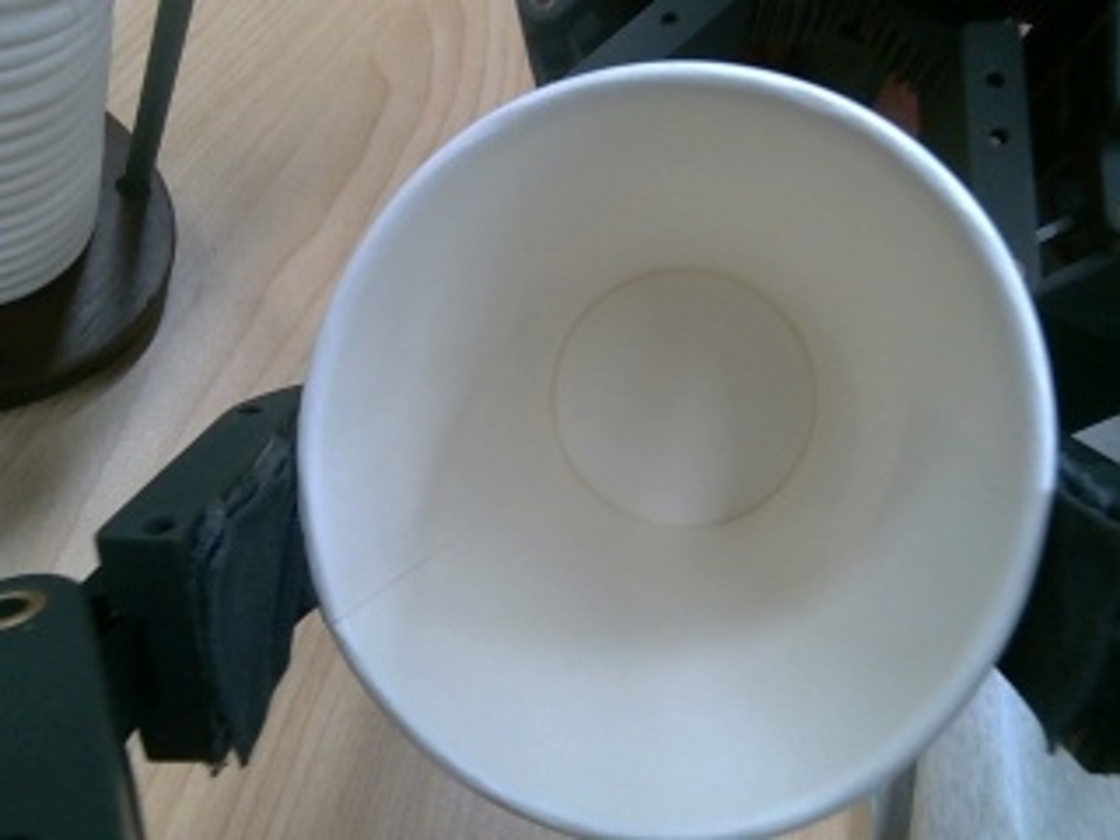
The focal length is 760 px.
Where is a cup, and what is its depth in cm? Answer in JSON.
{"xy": [680, 435], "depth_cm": 12.6}
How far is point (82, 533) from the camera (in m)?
0.169
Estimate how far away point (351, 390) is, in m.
0.085
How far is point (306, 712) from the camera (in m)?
0.175
